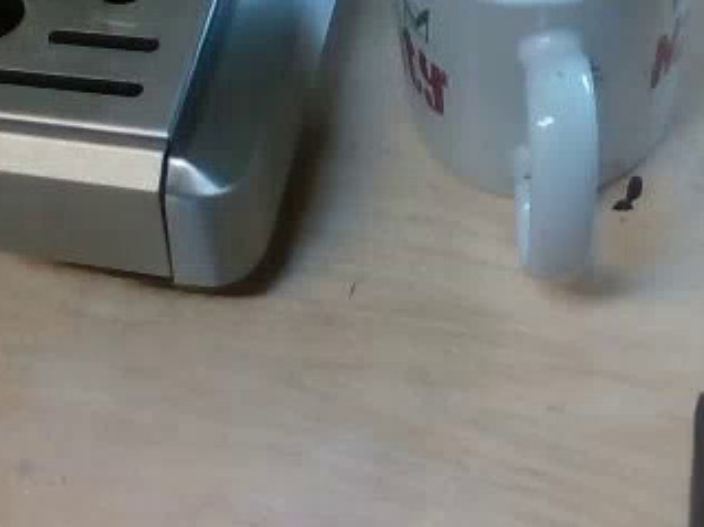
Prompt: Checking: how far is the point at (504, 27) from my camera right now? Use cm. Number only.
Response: 34.0

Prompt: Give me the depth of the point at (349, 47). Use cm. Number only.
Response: 44.7

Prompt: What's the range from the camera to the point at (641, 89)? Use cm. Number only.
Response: 37.7

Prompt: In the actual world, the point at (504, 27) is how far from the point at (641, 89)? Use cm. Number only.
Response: 5.6

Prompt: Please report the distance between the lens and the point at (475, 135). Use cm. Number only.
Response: 38.9

